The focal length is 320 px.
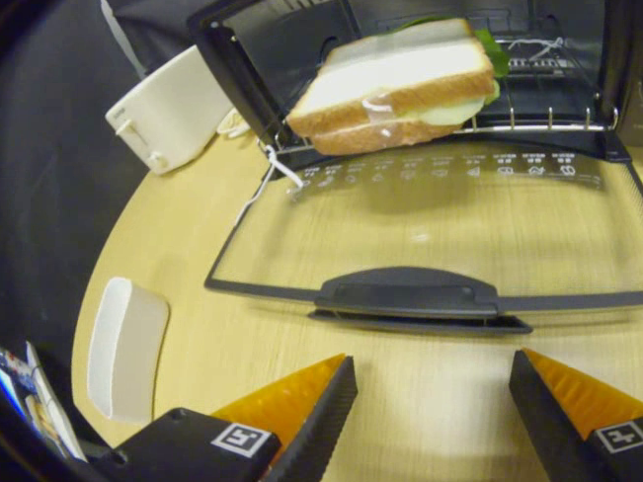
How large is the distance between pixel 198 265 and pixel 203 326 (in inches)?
2.79

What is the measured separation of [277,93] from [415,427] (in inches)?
10.98

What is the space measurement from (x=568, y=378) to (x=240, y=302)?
214 mm

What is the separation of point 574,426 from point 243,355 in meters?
0.196

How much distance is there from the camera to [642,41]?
6.8 centimetres

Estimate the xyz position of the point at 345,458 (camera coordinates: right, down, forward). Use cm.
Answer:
(-0.2, 13.3, 13.3)

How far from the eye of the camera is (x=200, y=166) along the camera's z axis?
413 millimetres

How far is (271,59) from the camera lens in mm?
220

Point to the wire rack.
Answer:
[554,115]

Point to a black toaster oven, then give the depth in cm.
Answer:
[637,49], 7.5 cm

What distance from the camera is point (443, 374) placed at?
143 millimetres

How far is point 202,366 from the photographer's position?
21.4cm

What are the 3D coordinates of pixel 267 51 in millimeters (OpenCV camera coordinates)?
(-61, -171, 214)

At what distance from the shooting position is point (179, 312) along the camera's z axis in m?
0.259

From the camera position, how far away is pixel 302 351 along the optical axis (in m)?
0.187

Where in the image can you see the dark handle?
[411,291]

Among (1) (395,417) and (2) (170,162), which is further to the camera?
(2) (170,162)

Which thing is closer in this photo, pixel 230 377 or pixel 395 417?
pixel 395 417

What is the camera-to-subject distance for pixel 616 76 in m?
0.103

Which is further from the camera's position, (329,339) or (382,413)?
(329,339)
